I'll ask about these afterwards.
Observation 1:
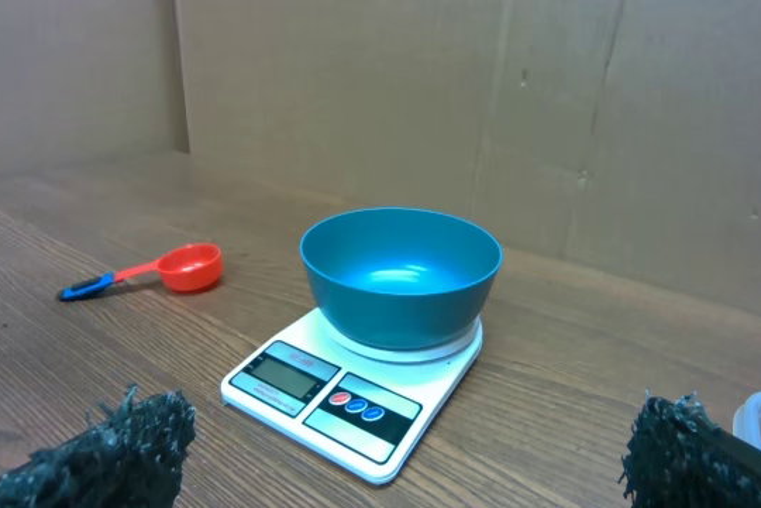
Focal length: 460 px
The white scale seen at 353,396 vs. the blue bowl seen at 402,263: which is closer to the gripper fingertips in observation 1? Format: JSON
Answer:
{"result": "white scale"}
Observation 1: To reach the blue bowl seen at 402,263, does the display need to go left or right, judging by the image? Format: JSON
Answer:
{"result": "right"}
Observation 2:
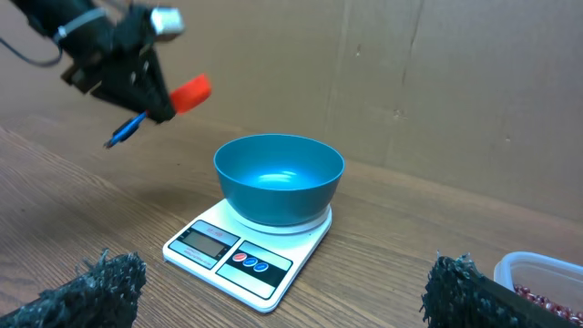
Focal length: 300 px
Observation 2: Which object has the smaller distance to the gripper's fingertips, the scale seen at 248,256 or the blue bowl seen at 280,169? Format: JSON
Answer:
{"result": "scale"}
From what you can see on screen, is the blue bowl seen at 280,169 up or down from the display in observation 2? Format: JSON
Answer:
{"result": "up"}
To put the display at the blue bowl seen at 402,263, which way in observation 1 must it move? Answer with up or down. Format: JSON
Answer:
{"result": "up"}
